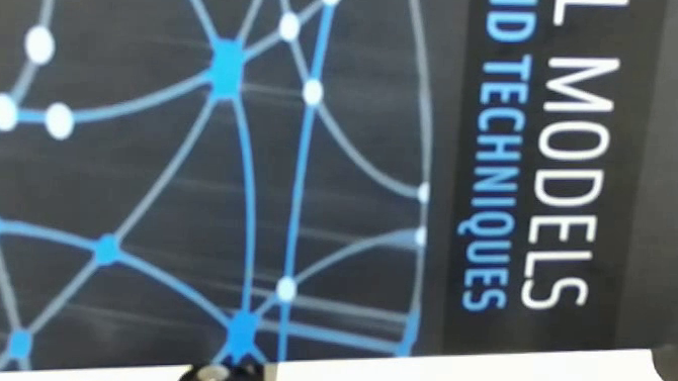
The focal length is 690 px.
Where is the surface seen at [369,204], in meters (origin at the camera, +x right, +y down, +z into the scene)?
(0.005, 0.002, 0.109)

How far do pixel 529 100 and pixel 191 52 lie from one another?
0.168 ft

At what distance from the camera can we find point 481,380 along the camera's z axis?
0.172 meters

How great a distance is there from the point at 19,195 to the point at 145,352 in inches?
1.23

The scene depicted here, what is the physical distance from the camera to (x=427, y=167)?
0.108m

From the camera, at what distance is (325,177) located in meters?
0.107

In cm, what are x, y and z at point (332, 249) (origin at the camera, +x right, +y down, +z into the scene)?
(-0.1, 0.9, 11.0)

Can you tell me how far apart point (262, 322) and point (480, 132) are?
46 mm

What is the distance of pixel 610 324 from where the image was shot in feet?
0.392

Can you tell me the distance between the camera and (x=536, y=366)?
0.173 m

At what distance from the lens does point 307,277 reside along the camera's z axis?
11.0 cm

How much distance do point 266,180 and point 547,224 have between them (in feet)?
0.152

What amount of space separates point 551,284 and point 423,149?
0.033 m

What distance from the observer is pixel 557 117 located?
10.9 centimetres

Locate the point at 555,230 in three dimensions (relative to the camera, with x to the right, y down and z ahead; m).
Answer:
(0.035, 0.007, 0.114)

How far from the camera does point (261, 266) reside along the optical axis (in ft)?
0.358

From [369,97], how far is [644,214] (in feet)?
0.165

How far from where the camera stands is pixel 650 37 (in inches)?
4.22
